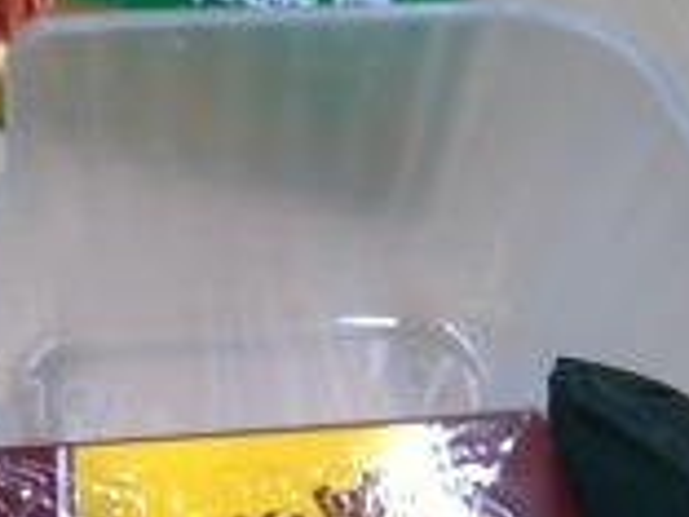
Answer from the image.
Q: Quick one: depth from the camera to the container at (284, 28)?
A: 19.8 cm
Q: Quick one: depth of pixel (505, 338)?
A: 25.5 cm
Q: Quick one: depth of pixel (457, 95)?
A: 22.1 cm
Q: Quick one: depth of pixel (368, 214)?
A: 24.1 cm
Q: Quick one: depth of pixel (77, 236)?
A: 21.9 cm
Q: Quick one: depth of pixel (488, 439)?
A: 7.9 cm
